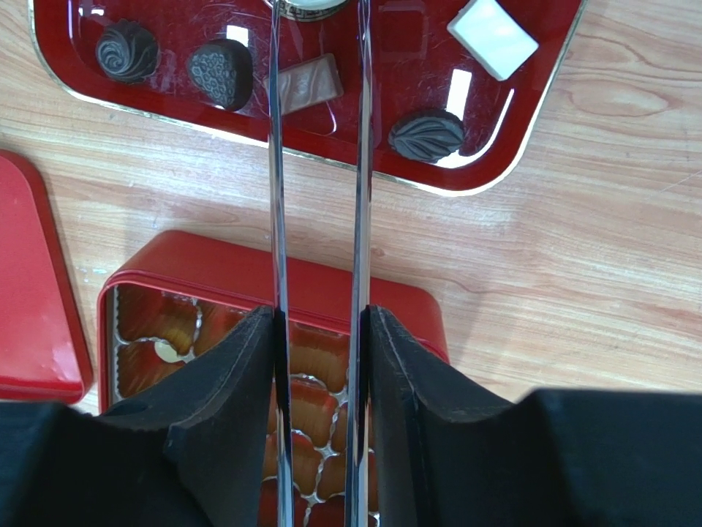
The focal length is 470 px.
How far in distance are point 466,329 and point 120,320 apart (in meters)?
0.198

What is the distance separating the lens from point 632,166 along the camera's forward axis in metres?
0.242

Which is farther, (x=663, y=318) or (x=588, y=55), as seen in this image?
(x=663, y=318)

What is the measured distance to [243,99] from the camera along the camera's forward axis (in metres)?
0.232

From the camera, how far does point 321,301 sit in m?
0.241

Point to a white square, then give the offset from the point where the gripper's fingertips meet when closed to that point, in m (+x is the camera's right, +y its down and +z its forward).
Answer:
(492,36), offset (0.071, -0.113, 0.055)

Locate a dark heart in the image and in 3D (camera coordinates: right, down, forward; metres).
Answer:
(221,72), at (-0.061, -0.090, 0.217)

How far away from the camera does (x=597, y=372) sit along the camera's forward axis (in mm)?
296

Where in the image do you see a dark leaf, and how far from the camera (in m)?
(427, 134), 0.223 m

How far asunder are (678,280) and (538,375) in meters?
0.092

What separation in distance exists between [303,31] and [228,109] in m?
0.052

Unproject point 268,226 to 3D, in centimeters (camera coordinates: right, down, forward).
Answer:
(-4.8, -2.1, 26.9)

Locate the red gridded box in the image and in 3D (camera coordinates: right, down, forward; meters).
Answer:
[186, 263], at (-0.086, 0.000, 0.242)

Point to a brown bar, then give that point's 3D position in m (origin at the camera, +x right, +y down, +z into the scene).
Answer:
(313, 83), at (-0.018, -0.084, 0.218)

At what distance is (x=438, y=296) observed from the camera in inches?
11.07

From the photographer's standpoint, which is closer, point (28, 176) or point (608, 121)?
point (608, 121)

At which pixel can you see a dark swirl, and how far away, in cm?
[126,52], 21.5 cm

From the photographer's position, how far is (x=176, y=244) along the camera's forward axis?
0.258 metres

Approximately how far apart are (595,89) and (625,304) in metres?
0.122

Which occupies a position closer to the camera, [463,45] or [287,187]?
[463,45]

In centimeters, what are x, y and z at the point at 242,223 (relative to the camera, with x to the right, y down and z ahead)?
(-6.3, -2.3, 27.0)

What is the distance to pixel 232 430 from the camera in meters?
0.069

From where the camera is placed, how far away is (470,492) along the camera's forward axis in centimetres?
4.4
